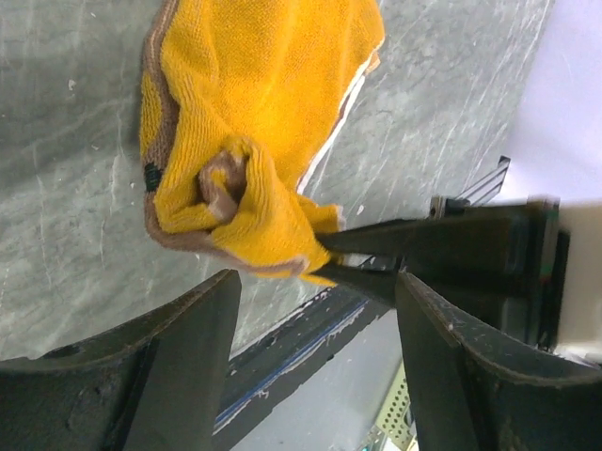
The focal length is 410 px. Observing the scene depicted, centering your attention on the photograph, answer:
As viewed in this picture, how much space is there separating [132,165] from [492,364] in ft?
0.576

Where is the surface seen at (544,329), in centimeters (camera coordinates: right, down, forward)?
(9.9, 4.2, 15.6)

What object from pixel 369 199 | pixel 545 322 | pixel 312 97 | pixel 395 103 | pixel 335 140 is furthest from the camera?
pixel 369 199

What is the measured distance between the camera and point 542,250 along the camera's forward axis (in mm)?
151

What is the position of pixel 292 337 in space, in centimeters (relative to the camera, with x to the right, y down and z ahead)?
(-0.7, 10.5, 38.0)

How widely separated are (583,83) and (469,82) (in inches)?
12.07

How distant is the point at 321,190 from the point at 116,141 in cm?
16.3

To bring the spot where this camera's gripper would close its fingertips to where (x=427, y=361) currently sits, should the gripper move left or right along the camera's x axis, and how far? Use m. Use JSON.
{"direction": "right", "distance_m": 0.022}

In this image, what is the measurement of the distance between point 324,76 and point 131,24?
108mm

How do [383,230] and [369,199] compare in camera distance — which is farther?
[369,199]

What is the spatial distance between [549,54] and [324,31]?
1.876 ft

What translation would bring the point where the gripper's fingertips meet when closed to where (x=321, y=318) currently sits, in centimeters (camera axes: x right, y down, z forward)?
(1.5, 7.6, 25.9)

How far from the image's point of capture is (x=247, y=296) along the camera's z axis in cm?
30.2

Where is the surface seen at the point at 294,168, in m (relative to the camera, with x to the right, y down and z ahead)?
(-0.003, -0.035, 0.252)

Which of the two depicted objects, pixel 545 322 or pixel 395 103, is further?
pixel 395 103

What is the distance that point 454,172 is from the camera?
0.525m

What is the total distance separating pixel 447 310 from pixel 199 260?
0.593 feet

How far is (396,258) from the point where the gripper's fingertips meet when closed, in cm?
5.9

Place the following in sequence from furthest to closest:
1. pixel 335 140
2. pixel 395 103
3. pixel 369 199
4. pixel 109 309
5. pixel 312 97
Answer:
pixel 369 199 > pixel 395 103 > pixel 335 140 > pixel 312 97 > pixel 109 309

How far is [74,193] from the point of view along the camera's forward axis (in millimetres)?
179

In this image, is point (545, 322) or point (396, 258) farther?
point (396, 258)

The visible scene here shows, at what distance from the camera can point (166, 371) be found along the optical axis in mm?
82

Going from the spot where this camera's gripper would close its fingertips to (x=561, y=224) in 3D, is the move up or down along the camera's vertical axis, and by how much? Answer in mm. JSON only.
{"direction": "up", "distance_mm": 19}

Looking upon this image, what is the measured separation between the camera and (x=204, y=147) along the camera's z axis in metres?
0.167

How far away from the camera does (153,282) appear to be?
0.758 feet

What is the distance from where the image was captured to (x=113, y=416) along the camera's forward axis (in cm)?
6.3

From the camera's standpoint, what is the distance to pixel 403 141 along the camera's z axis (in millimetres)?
380
